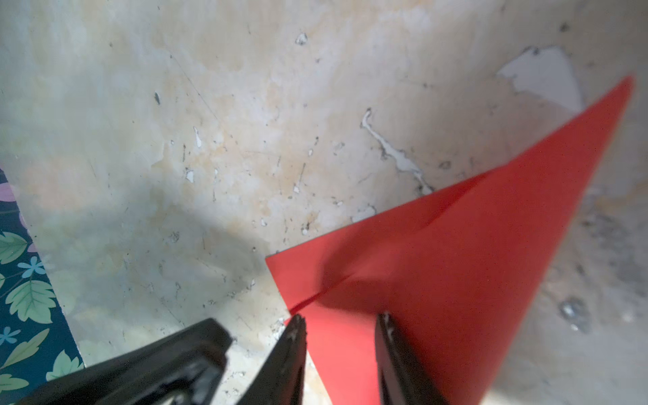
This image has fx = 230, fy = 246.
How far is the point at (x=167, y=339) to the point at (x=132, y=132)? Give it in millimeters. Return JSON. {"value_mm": 138}
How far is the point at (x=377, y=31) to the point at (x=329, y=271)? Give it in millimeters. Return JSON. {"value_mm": 88}
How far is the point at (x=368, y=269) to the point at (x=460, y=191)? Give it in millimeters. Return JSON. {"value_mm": 44}
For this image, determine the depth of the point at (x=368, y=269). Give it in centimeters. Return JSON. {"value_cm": 9.2}
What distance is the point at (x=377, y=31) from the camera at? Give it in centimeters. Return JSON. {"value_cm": 7.5}
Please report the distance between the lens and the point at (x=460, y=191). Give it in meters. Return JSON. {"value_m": 0.073}
